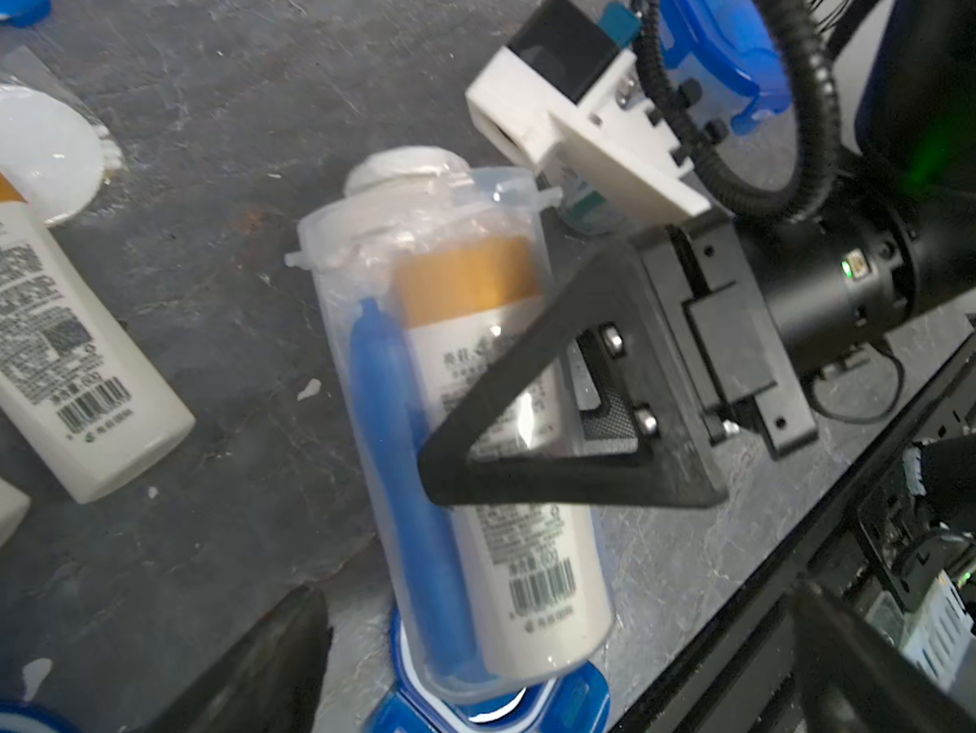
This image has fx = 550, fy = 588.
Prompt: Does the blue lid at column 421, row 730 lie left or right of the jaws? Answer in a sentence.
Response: To center on the blue lid at column 421, row 730, the arm must translate left.

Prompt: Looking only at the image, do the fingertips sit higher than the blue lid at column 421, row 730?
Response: Yes.

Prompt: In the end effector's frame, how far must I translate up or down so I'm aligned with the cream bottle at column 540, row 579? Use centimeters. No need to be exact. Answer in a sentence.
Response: The up/down move of the end effector in its own frame that lines it up with the cream bottle at column 540, row 579 is 5 centimeters down.

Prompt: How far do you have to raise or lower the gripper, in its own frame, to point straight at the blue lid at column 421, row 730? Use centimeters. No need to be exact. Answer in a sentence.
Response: The up/down offset of the blue lid at column 421, row 730 from the tool axis, in the end effector's frame, is 15 centimeters down.

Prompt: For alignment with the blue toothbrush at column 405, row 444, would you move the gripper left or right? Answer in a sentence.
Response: Horizontally, the blue toothbrush at column 405, row 444 is offset from the gripper to the left.

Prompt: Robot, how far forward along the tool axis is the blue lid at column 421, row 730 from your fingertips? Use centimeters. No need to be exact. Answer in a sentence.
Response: The remaining forward travel before the fingers are even with the blue lid at column 421, row 730 is 5 centimeters.

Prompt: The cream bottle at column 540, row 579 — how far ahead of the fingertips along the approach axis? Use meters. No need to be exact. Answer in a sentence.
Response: The fingertips would draw level with the cream bottle at column 540, row 579 after a forward move of 0.04 meters.

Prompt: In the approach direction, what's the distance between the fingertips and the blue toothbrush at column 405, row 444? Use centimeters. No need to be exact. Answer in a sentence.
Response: Depth-wise, along the approach, the blue toothbrush at column 405, row 444 lies in front of the fingers by 6 centimeters.

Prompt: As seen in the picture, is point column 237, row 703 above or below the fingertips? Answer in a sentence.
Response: In the picture, point column 237, row 703 is below the fingertips.

